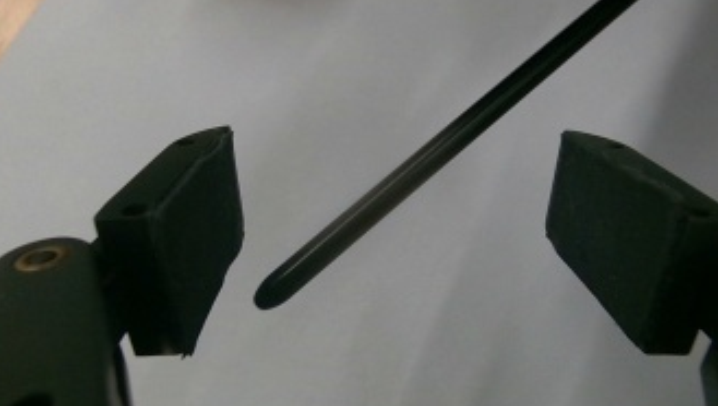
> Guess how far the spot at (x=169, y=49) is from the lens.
about 28.3 centimetres
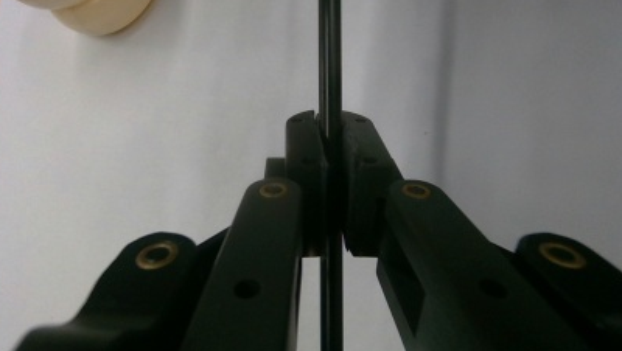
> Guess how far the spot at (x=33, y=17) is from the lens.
about 29.7 centimetres
